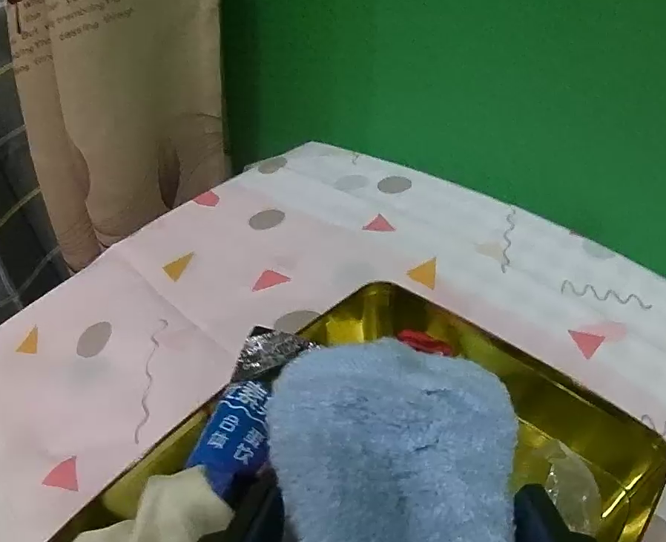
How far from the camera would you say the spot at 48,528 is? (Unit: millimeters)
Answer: Approximately 185 mm
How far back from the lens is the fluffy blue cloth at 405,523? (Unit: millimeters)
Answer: Approximately 84 mm
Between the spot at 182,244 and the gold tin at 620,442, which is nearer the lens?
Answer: The gold tin at 620,442
